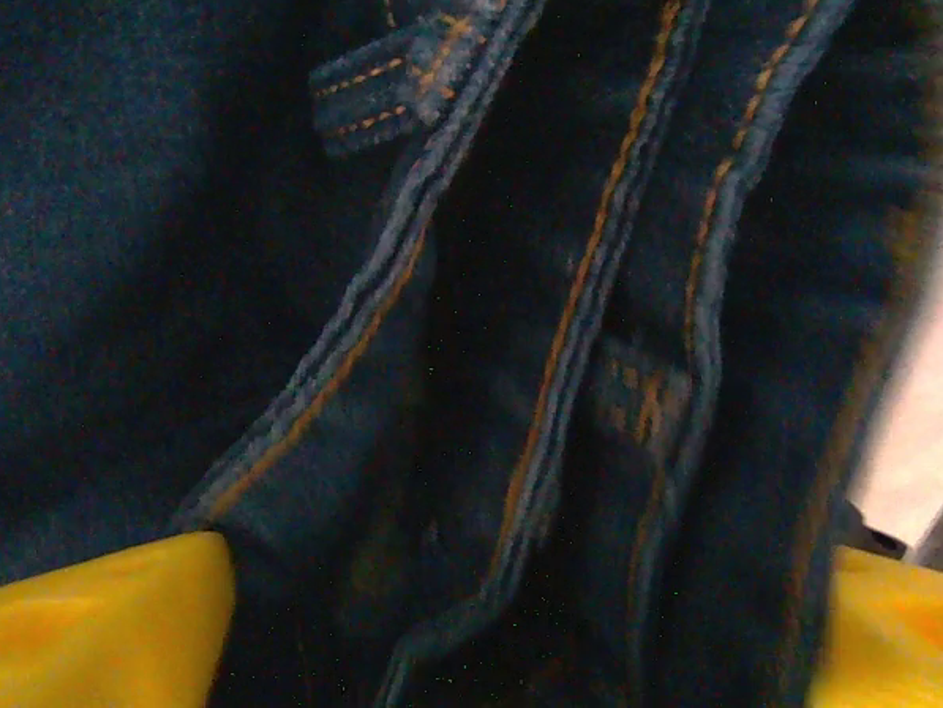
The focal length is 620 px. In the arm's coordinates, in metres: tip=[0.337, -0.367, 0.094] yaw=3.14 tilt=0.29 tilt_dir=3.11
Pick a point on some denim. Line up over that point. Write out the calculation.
Denim: at (251, 234)
Spot straight below the gripper: (484, 565)
Offset right in the picture ~ -0.029 m
Offset up in the picture ~ 0.036 m
Picture right, in the arm's axes = (cos(yaw), sin(yaw)) = (cos(3.14), sin(3.14)) = (-1.000, 0.002)
Picture up, in the arm's axes = (-sin(yaw), cos(yaw)) = (-0.002, -1.000)
Move = offset right * picture right + offset up * picture up = -0.029 * (-1.000, 0.002) + 0.036 * (-0.002, -1.000) = (0.029, -0.036) m
New position = tip + move = (0.337, -0.367) + (0.029, -0.036) = (0.366, -0.403) m
Length of the move = sqrt(0.029**2 + (-0.036)**2) = 0.046 m
Lined up before moving (within 0.02 m)? 0.046 >= 0.02, so no
